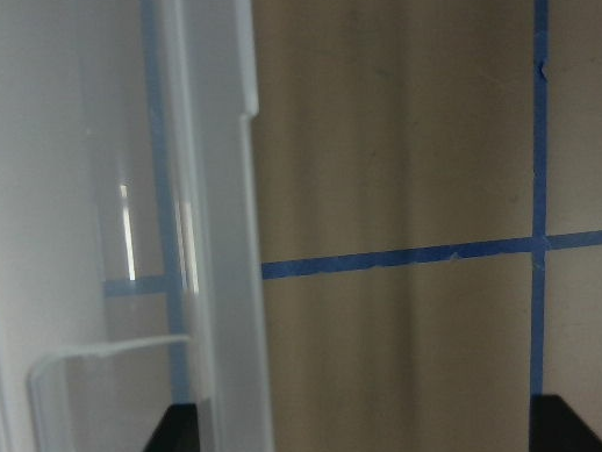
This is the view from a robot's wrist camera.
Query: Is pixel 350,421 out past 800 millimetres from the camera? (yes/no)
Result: No
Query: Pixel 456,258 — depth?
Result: About 346 millimetres
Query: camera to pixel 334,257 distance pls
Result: About 330 millimetres
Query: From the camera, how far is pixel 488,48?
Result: About 328 millimetres
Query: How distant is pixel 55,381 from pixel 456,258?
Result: About 249 millimetres
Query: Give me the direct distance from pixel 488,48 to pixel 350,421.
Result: About 251 millimetres
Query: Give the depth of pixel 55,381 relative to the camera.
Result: About 308 millimetres
